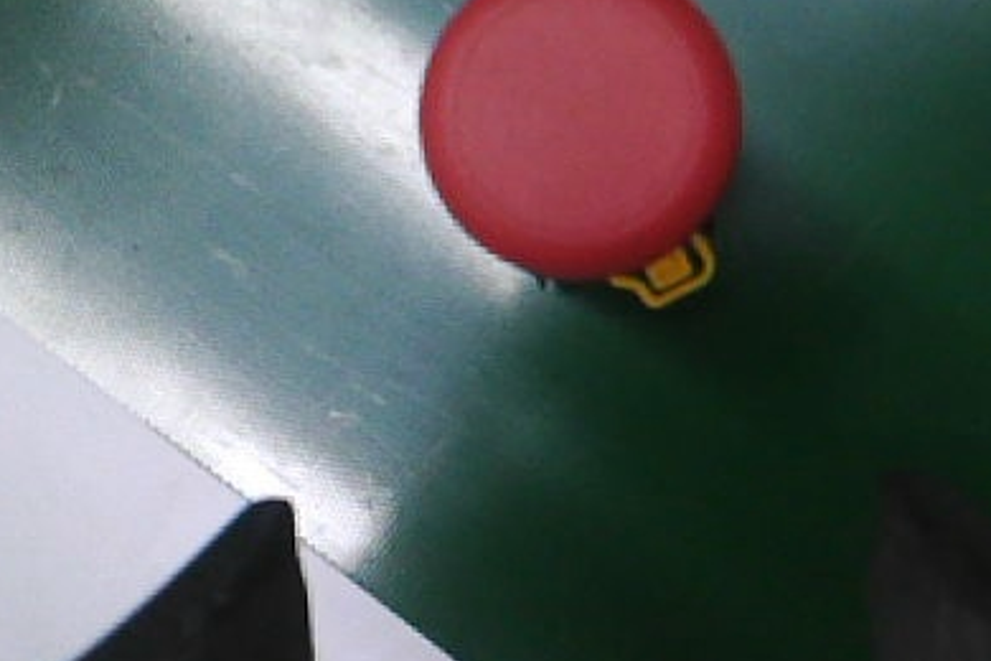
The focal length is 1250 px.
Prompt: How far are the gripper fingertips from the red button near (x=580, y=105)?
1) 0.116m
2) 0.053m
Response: 2

